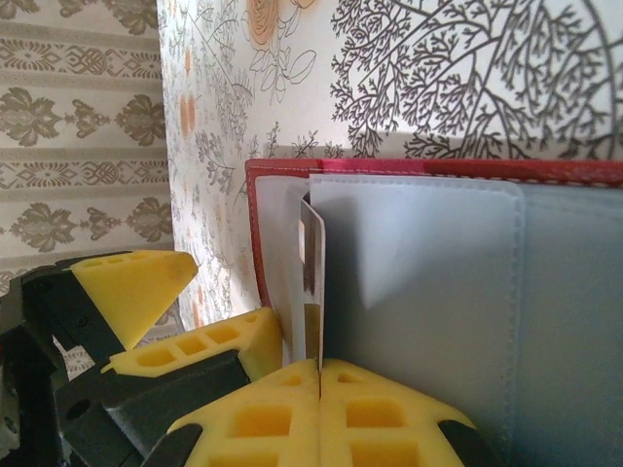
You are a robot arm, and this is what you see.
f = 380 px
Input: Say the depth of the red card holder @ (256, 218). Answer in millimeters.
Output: 163 millimeters
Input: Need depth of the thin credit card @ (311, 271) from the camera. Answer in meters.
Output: 0.105 meters
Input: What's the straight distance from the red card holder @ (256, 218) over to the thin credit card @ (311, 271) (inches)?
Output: 2.6 inches
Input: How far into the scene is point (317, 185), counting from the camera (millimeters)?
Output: 104 millimeters
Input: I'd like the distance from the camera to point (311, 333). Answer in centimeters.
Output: 10.7 centimeters
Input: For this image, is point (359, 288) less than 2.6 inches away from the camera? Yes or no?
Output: No
